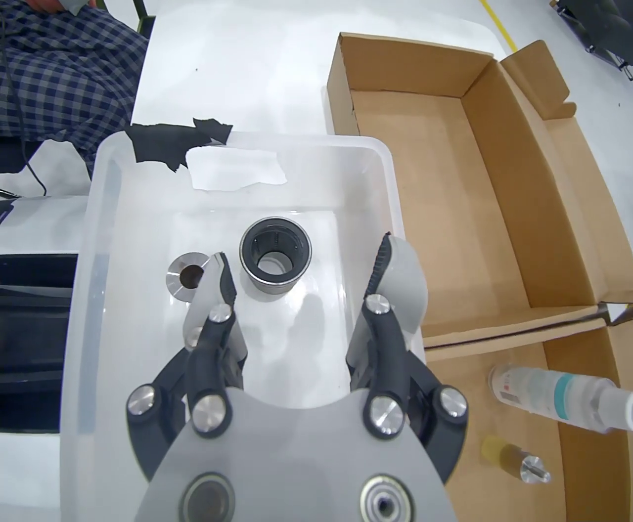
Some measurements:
The real-world distance between the tub at x=237, y=148 and the disc at x=186, y=276 is approximately 102 mm.
The distance from the camera to the disc at x=186, y=276 is 179 mm.
The direct distance between pixel x=55, y=428 and pixel x=249, y=231 works out to 525 mm.
The distance between the camera and the tub at x=237, y=148 comes out to 163 mm.
The distance from the camera to pixel x=406, y=25 is 369 mm.
The distance between the camera and pixel x=327, y=59 comes out to 323 mm.
